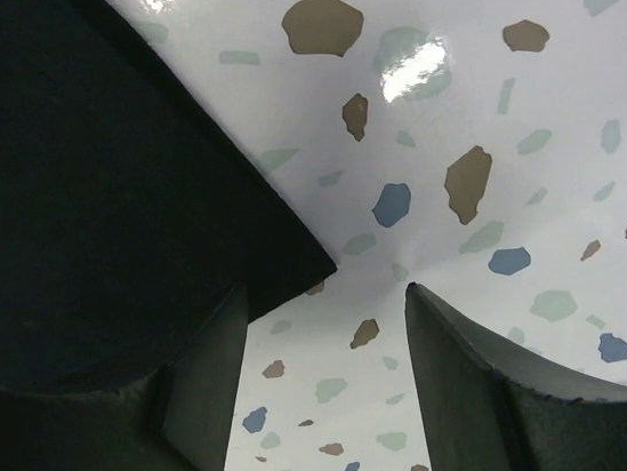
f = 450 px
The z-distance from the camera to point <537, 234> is 16 centimeters.
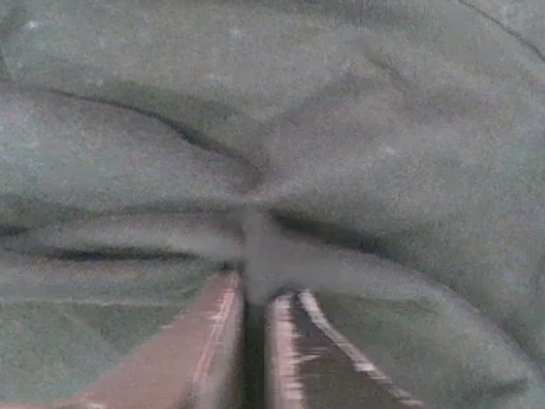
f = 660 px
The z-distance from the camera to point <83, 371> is 18 centimeters.
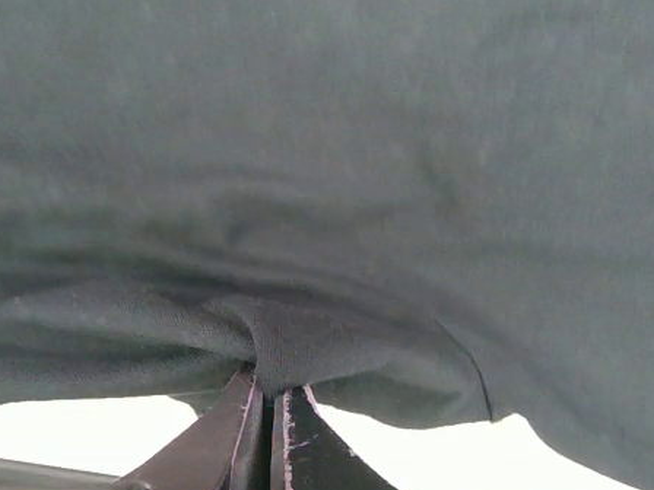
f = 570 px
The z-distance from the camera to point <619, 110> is 21 centimeters.
